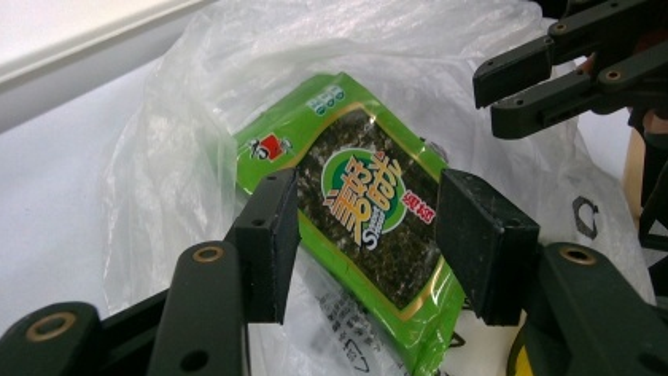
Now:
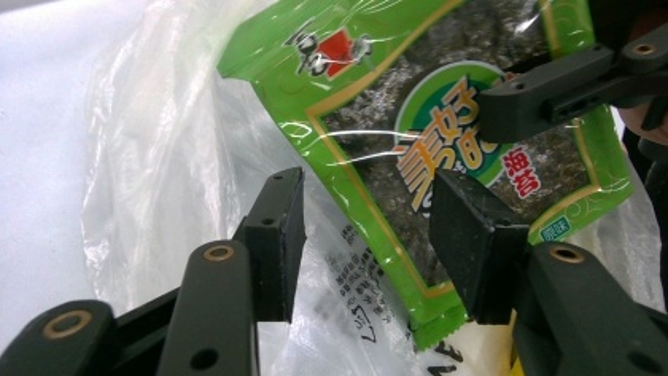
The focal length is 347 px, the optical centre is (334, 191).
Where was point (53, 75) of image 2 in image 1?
[66, 169]
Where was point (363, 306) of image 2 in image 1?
[354, 339]
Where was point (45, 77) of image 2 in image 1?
[59, 171]
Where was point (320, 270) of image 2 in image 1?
[312, 309]
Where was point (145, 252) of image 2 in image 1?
hidden
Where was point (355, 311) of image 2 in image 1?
[347, 344]
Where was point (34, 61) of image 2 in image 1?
[50, 159]
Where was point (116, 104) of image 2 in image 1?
[120, 184]
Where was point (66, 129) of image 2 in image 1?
[80, 215]
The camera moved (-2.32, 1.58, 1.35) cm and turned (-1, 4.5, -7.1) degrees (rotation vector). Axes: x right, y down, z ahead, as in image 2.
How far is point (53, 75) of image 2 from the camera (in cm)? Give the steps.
In image 1: (66, 169)
Lens distortion: small
Without the rotation = (66, 169) rotated by (1, -4.5, 7.1) degrees = (25, 124)
Parallax in y = 124 - 75 = 49 px
Pixels from centre = 124 - 191 = -67 px
Depth = (focal length * move down - pixels from centre * move ahead) / parallax = (347 * 1.58 - (-67) * 1.35) / 49 = (548.26 - (-90.45)) / 49 = 638.71 / 49 = 13.0 cm
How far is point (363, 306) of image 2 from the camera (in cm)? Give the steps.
In image 1: (354, 339)
Lens distortion: small
Without the rotation = (354, 339) rotated by (1, -4.5, 7.1) degrees = (309, 332)
Parallax in x = 309 - 363 = -54 px
Pixels from centre = 309 - 334 = -25 px
Depth = (focal length * move right - pixels from centre * move ahead) / parallax = (347 * (-2.32) - (-25) * 1.35) / (-54) = (-805.04 - (-33.75)) / (-54) = -771.29 / (-54) = 14.3 cm
